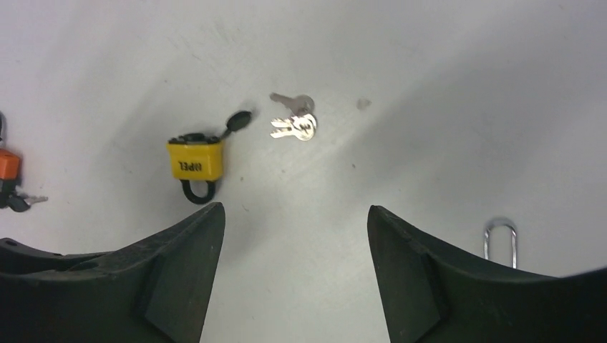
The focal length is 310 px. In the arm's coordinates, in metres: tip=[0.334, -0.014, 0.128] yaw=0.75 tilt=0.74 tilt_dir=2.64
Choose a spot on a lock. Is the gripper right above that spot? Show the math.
Lock: at (195, 149)
Where the gripper would land: (336, 166)
Error right in the picture ≈ -0.123 m
Error up in the picture ≈ 0.013 m
Picture right, in the arm's axes = (cos(yaw), sin(yaw)) = (cos(0.75), sin(0.75)) = (0.732, 0.682)
Picture up, in the arm's axes = (-sin(yaw), cos(yaw)) = (-0.682, 0.732)
Move = error right × picture right + error up × picture up = -0.123 × (0.732, 0.682) + 0.013 × (-0.682, 0.732) = (-0.099, -0.074) m
New position = tip + move = (0.334, -0.014) + (-0.099, -0.074) = (0.235, -0.088) m
Length of the move = √((-0.099)² + (-0.074)²) = 0.124 m
Lined up (within 0.02 m)? 0.124 ≥ 0.02, so no
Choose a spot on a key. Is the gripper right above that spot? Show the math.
Key: at (300, 103)
Where the gripper would land: (336, 166)
Error right in the picture ≈ -0.034 m
Error up in the picture ≈ 0.053 m
Picture right, in the arm's axes = (cos(yaw), sin(yaw)) = (cos(0.75), sin(0.75)) = (0.732, 0.682)
Picture up, in the arm's axes = (-sin(yaw), cos(yaw)) = (-0.682, 0.732)
Move = error right × picture right + error up × picture up = -0.034 × (0.732, 0.682) + 0.053 × (-0.682, 0.732) = (-0.061, 0.016) m
New position = tip + move = (0.334, -0.014) + (-0.061, 0.016) = (0.273, 0.002) m
Length of the move = √((-0.061)² + 0.016²) = 0.063 m
Lined up (within 0.02 m)? 0.063 ≥ 0.02, so no
